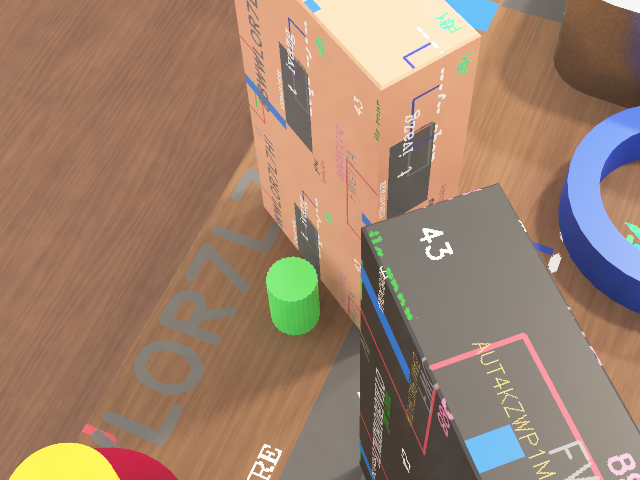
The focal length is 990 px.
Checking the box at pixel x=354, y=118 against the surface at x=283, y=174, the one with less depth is the box at pixel x=354, y=118.
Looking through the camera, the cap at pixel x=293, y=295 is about 40.9cm away.
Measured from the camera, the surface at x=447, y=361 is 22.9cm away.
